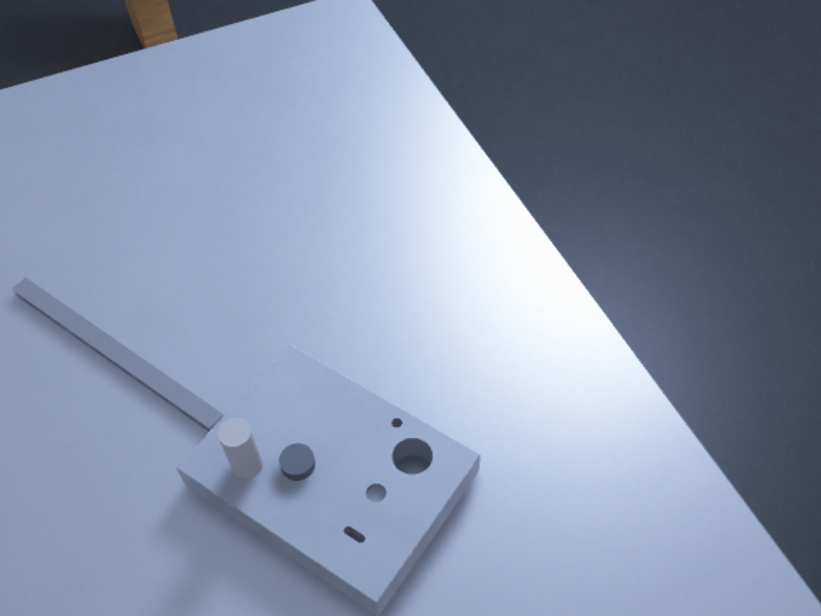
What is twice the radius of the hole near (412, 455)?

25 millimeters.

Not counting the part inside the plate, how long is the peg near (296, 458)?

8 millimeters.

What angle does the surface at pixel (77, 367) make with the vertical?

90 degrees.

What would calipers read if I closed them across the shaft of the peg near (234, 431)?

19 millimeters.

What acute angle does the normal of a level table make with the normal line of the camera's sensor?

37 degrees.

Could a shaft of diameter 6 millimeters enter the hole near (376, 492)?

Yep.

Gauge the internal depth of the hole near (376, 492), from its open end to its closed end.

5 millimeters.

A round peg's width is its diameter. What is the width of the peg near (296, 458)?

21 millimeters.

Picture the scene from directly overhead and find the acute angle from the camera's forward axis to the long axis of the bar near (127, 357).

52 degrees.

